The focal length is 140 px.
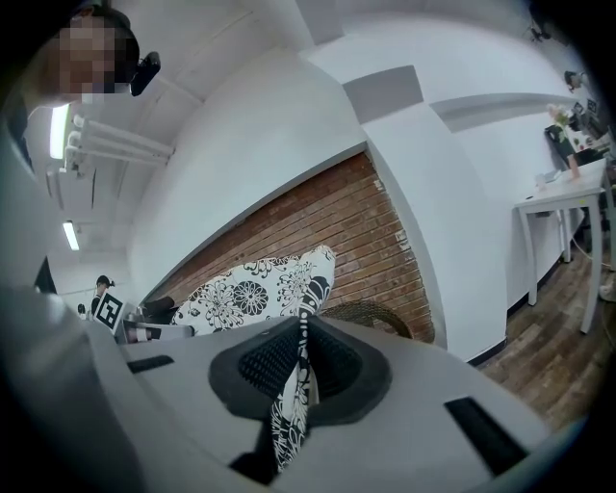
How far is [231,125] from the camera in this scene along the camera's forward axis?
58.3 cm

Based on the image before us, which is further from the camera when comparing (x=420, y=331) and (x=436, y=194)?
(x=420, y=331)

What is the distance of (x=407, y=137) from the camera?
1.273 feet

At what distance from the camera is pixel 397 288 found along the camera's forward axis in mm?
644

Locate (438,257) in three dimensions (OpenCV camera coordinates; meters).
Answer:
(0.471, 0.045, 0.417)

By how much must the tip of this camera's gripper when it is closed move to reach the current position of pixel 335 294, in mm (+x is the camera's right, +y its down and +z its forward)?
(153, 202, 617)

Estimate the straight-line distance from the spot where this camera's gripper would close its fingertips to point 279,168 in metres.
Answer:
0.62

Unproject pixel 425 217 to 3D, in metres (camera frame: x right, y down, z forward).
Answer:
(0.408, -0.095, 0.414)

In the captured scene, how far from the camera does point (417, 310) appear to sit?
2.056ft

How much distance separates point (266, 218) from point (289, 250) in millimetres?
219

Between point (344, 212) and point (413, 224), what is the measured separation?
307mm

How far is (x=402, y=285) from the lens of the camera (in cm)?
63.5

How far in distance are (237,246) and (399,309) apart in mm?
985

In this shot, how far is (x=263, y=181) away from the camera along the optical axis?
1.993 feet

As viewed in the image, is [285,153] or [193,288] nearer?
[285,153]

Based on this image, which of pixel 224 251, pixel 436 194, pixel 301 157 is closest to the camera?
pixel 436 194

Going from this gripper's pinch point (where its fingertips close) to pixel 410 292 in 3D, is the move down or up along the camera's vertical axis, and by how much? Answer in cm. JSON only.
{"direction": "down", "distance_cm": 18.7}

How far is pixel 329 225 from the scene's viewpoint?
69.2 cm

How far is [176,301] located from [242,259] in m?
1.08

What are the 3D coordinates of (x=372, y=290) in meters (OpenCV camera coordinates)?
(0.330, 0.228, 0.675)

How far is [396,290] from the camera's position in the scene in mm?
646

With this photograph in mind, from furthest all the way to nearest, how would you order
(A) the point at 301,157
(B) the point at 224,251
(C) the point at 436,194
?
(B) the point at 224,251 > (A) the point at 301,157 > (C) the point at 436,194

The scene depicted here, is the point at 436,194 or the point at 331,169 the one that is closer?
the point at 436,194

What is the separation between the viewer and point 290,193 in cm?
71.8

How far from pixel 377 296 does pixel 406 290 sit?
152 millimetres

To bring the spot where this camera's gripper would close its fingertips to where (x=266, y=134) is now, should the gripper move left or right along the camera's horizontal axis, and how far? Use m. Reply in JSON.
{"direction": "left", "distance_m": 0.180}

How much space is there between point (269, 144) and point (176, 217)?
802 millimetres
